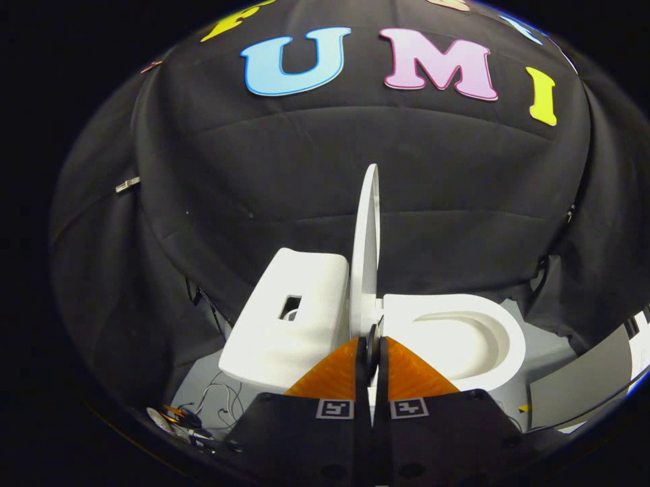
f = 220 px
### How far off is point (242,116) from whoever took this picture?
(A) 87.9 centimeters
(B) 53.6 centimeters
(B)

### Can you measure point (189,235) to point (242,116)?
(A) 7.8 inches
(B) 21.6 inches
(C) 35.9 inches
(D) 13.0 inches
(B)

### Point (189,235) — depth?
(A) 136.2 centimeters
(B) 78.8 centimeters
(B)

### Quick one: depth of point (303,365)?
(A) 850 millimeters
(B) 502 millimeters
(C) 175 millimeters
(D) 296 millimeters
(D)

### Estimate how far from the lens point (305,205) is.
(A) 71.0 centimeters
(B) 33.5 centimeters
(A)

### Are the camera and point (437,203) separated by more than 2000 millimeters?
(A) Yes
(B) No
(B)

